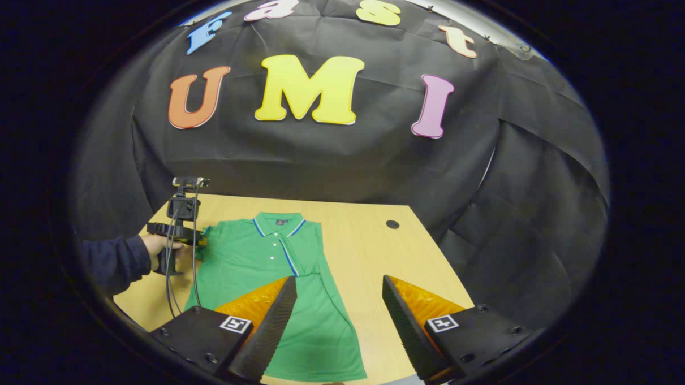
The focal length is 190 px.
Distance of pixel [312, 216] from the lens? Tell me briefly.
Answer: The camera is separated from pixel [312, 216] by 65.2 cm.
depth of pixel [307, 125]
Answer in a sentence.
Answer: Relative to the camera, pixel [307, 125] sits at a depth of 58.6 cm.
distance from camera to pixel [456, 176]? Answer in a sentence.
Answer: As far as I can tell, pixel [456, 176] is 75.3 cm from the camera.
